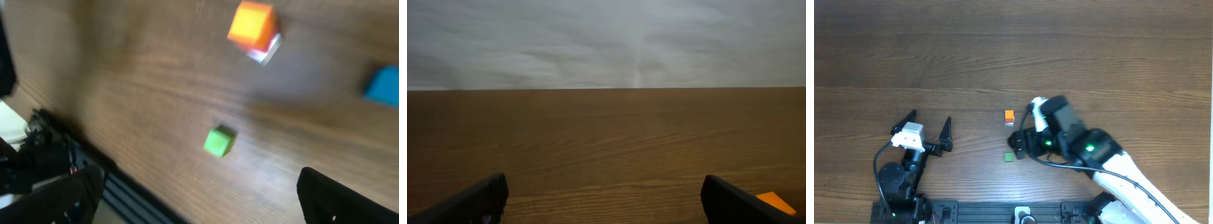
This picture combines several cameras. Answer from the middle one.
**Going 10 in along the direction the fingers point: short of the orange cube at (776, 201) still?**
No

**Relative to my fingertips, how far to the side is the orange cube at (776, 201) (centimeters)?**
It comes to 26 cm right.

